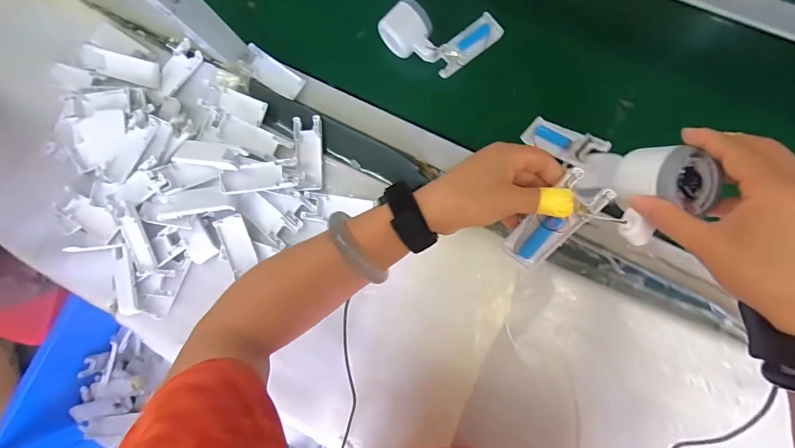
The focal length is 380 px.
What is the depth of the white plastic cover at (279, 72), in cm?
56.4
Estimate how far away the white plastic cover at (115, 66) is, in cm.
58.0
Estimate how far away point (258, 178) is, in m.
0.511
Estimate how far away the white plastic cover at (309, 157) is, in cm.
53.6
